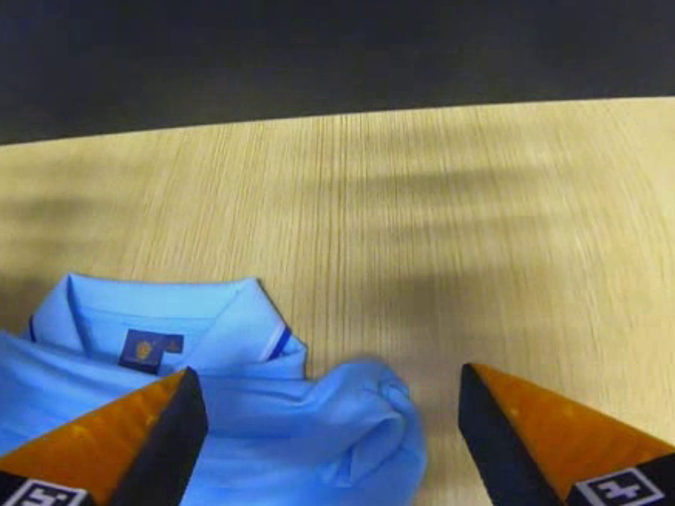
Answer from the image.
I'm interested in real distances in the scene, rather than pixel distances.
distance from the spot at (668, 411) to the spot at (53, 301)? Answer: 0.377 m
distance from the spot at (343, 312) to the spot at (647, 253)? Answer: 0.193 m
distance from the spot at (186, 165) to the spot at (179, 2)? Answer: 0.158 m
Depth difference? the spot at (53, 301) vs. the spot at (179, 2). Answer: 0.057 m
does the camera sit more than 0.5 m from the spot at (668, 411)
Answer yes or no. Answer: no
Give me the range from the camera to the spot at (610, 22). Answer: 0.252 m
What depth does the camera see the spot at (343, 312) at? Answer: 0.282 m
